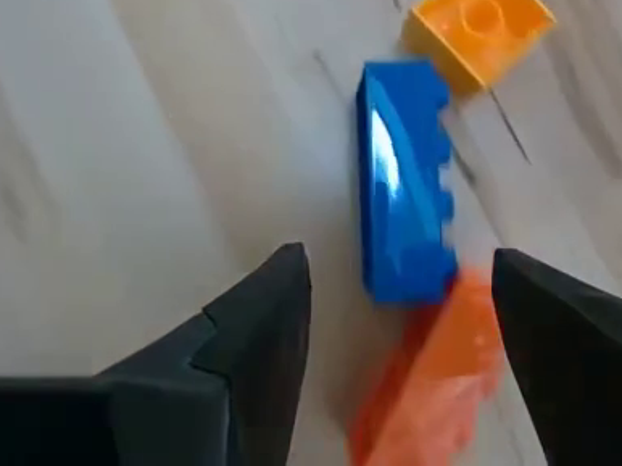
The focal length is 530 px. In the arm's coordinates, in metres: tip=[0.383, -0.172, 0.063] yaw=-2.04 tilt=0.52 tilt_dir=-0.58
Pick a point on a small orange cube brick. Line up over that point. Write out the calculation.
Small orange cube brick: pixel (481, 16)
Going straight down, the gripper lands at: (389, 265)
Offset right in the picture ~ 0.029 m
Offset up in the picture ~ 0.075 m
Picture right, in the arm's axes = (cos(yaw), sin(yaw)) = (cos(-2.04), sin(-2.04)) = (-0.452, -0.892)
Picture up, in the arm's axes = (-sin(yaw), cos(yaw)) = (0.892, -0.452)
Move = offset right * picture right + offset up * picture up = 0.029 * (-0.452, -0.892) + 0.075 * (0.892, -0.452) = (0.054, -0.060) m
New position = tip + move = (0.383, -0.172) + (0.054, -0.060) = (0.437, -0.232) m
Length of the move = sqrt(0.054**2 + (-0.060)**2) = 0.081 m
Lined up already (within 0.02 m)? 0.081 >= 0.02, so no
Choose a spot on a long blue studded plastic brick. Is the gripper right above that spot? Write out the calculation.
Long blue studded plastic brick: pixel (405, 192)
Going straight down, the gripper lands at: (389, 265)
Offset right in the picture ~ 0.003 m
Offset up in the picture ~ 0.020 m
Picture right, in the arm's axes = (cos(yaw), sin(yaw)) = (cos(-2.04), sin(-2.04)) = (-0.452, -0.892)
Picture up, in the arm's axes = (-sin(yaw), cos(yaw)) = (0.892, -0.452)
Move = offset right * picture right + offset up * picture up = 0.003 * (-0.452, -0.892) + 0.020 * (0.892, -0.452) = (0.016, -0.012) m
New position = tip + move = (0.383, -0.172) + (0.016, -0.012) = (0.399, -0.184) m
Length of the move = sqrt(0.016**2 + (-0.012)**2) = 0.02000 m
Lined up (within 0.02 m)? 0.02000 >= 0.02, so no
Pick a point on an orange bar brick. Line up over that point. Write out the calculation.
Orange bar brick: pixel (434, 366)
Going straight down, the gripper lands at: (389, 265)
Offset right in the picture ~ 0.012 m
Offset up in the picture ~ -0.026 m
Picture right, in the arm's axes = (cos(yaw), sin(yaw)) = (cos(-2.04), sin(-2.04)) = (-0.452, -0.892)
Picture up, in the arm's axes = (-sin(yaw), cos(yaw)) = (0.892, -0.452)
Move = offset right * picture right + offset up * picture up = 0.012 * (-0.452, -0.892) + (-0.026) * (0.892, -0.452) = (-0.029, 0.001) m
New position = tip + move = (0.383, -0.172) + (-0.029, 0.001) = (0.354, -0.171) m
Length of the move = sqrt((-0.029)**2 + 0.001**2) = 0.029 m
Lined up already (within 0.02 m)? 0.029 >= 0.02, so no
